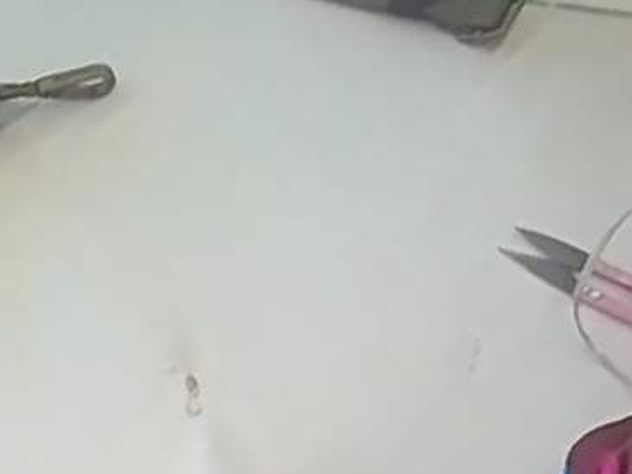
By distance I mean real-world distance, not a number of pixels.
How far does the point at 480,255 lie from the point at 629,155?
0.10 m

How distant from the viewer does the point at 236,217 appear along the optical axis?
438 millimetres

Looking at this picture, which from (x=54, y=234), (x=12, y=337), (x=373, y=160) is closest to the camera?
(x=12, y=337)

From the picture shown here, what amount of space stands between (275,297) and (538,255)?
0.366 ft

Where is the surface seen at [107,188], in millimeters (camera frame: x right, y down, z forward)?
(-94, -22, 431)

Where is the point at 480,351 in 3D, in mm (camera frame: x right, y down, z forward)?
(63, 44, 373)

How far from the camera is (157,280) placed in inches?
15.62

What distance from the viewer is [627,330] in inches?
14.87

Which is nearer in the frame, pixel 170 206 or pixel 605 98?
pixel 170 206

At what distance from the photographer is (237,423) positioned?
344 millimetres

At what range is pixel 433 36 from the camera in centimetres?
51.4

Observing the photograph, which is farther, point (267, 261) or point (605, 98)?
point (605, 98)

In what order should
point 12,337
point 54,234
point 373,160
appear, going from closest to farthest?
point 12,337 < point 54,234 < point 373,160

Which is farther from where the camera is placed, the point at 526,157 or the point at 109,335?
the point at 526,157

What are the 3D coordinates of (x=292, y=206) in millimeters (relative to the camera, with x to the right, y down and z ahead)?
(-11, -14, 447)

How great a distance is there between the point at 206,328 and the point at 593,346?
0.490 feet

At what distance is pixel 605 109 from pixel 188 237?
8.70 inches

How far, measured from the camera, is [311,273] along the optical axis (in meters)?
0.42

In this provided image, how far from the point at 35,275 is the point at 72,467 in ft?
0.31

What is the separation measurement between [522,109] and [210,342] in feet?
0.70

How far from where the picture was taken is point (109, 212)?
1.391ft

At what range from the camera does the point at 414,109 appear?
48.7cm

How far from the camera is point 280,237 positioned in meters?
0.43
